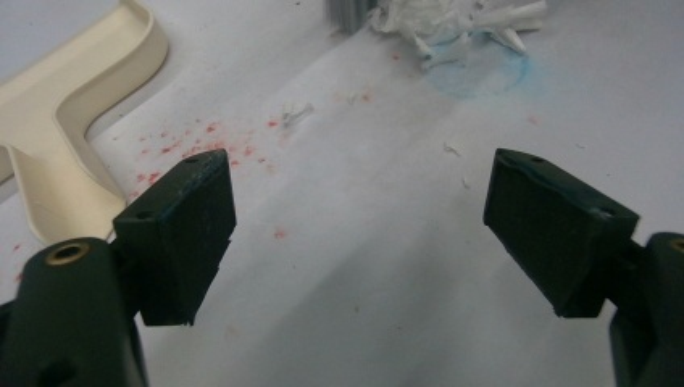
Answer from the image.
Which is nearest the camera out of the spot at (x=268, y=33) and the spot at (x=221, y=207)? Answer in JSON. Answer: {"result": "spot at (x=221, y=207)"}
Which lies at the greater depth: the spot at (x=33, y=249) or the spot at (x=329, y=236)? Answer in JSON. Answer: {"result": "spot at (x=33, y=249)"}
Estimate the camera's range to the spot at (x=578, y=54). In centimeters, please. Answer in JSON. Answer: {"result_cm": 15.1}
I wonder if the spot at (x=379, y=70) is further away from the camera than the spot at (x=504, y=139). Answer in JSON. Answer: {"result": true}
Could you tell me how far apart the spot at (x=578, y=54) and the spot at (x=379, y=70) really are, in centimeters? Answer in JSON. Answer: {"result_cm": 8.7}
